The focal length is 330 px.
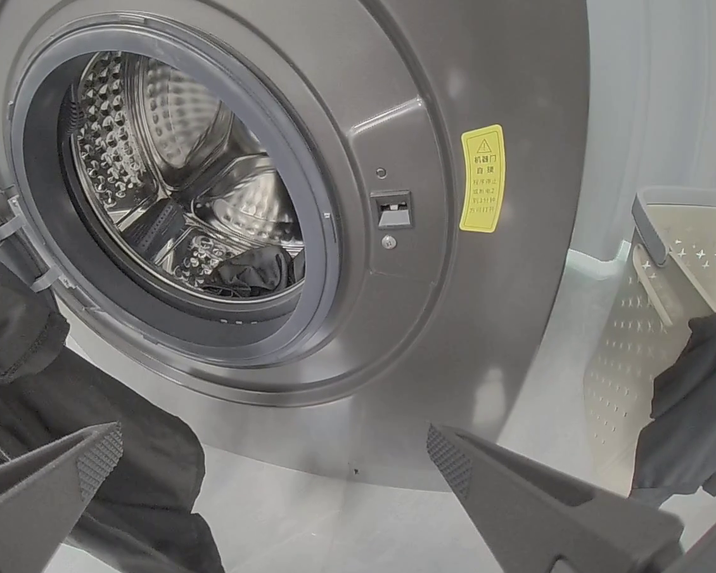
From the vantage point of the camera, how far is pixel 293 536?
1.410 feet

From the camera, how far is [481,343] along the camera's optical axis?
0.233 m

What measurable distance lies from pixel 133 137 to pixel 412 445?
62.9 cm

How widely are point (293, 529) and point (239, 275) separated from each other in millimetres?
399

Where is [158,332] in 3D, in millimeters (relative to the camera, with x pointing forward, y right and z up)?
(324, -220, -56)

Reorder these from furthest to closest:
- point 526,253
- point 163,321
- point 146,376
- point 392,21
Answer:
point 146,376
point 163,321
point 526,253
point 392,21

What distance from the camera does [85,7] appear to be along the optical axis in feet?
0.360

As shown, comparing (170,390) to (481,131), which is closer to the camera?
(481,131)

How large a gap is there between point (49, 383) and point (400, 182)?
264 mm

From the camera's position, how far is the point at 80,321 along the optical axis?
0.339 meters

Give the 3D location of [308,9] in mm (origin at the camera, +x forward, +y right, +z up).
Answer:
(119, -15, 125)

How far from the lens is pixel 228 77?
0.138 metres

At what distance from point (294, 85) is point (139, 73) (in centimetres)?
46.7

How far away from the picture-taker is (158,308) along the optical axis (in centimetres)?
34.7

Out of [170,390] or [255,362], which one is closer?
[255,362]

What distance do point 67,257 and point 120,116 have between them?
0.304 m

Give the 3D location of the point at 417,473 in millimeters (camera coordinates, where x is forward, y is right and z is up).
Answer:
(415, 87, -243)

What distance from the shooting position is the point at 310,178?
0.174 meters

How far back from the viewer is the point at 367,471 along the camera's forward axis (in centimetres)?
44.0

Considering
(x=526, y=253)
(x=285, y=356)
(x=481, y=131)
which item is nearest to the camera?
(x=481, y=131)

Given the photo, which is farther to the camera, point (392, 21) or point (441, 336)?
point (441, 336)

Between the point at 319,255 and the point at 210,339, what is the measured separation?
0.200m

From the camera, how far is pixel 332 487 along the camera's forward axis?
1.595 ft
